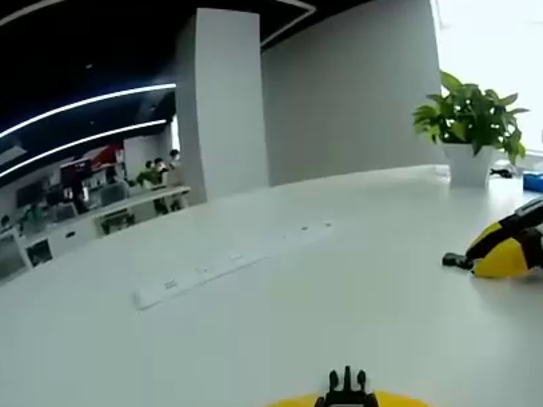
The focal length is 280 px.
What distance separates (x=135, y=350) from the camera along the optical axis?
0.177 meters

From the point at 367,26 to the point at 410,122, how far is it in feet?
3.488

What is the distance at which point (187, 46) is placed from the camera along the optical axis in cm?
233.5

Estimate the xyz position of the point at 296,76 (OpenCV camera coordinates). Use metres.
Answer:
(0.212, -1.465, 3.026)

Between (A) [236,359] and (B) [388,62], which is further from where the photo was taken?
(B) [388,62]

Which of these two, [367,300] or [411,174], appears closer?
[367,300]

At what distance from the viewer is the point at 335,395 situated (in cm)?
10.0

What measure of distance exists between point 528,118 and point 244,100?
239.5cm

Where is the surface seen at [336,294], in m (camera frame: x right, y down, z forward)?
(0.051, 0.072, 0.213)

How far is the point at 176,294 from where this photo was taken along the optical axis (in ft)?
0.865

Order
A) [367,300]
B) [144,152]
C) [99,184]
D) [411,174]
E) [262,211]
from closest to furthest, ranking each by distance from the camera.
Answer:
[367,300] → [262,211] → [411,174] → [99,184] → [144,152]

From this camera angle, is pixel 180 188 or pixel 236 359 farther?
pixel 180 188

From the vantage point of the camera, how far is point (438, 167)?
1326 mm

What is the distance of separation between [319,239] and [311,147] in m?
2.807

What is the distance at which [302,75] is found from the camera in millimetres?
2954

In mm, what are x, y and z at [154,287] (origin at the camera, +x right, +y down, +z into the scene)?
(-135, 85, 289)

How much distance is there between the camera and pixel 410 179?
2.834ft

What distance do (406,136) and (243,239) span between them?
217.8 centimetres

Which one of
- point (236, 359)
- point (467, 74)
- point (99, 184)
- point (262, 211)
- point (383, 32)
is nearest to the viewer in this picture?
point (236, 359)

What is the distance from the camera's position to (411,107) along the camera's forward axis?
206.2cm

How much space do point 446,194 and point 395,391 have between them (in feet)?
1.934

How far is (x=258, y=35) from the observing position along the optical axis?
8.117ft

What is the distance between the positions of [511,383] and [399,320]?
88 mm
